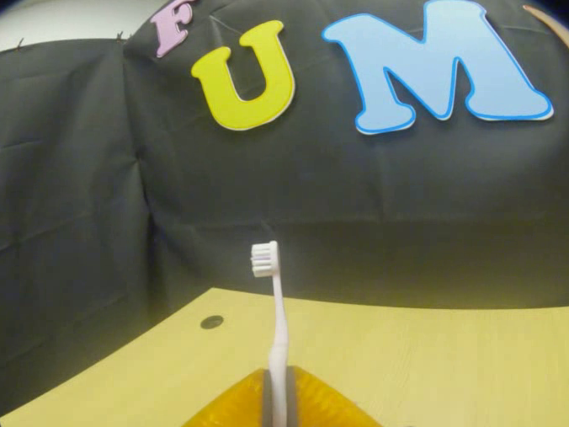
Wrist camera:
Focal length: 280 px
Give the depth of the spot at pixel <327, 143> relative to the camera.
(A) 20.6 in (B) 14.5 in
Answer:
A
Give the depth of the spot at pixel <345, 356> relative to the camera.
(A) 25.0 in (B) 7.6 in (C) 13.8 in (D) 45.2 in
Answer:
C
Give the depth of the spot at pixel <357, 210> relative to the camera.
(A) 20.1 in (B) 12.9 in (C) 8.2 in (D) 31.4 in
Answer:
A
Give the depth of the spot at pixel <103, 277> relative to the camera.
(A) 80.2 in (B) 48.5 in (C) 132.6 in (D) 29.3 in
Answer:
D
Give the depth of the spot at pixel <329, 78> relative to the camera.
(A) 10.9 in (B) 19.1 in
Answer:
B
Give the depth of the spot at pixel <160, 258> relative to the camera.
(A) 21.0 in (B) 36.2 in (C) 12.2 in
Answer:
B
